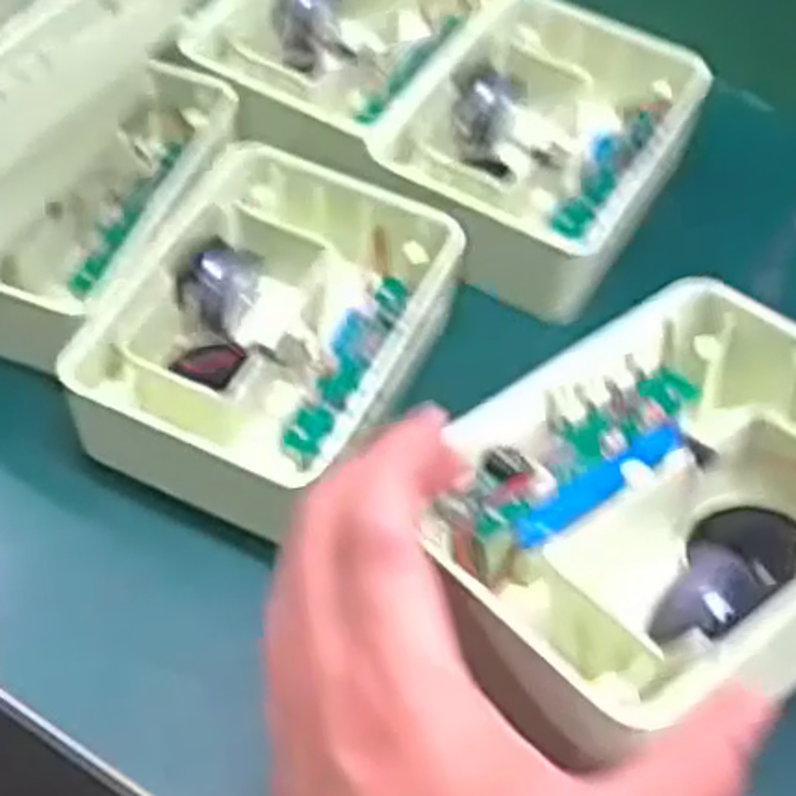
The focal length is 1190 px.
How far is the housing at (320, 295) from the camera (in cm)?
47.2
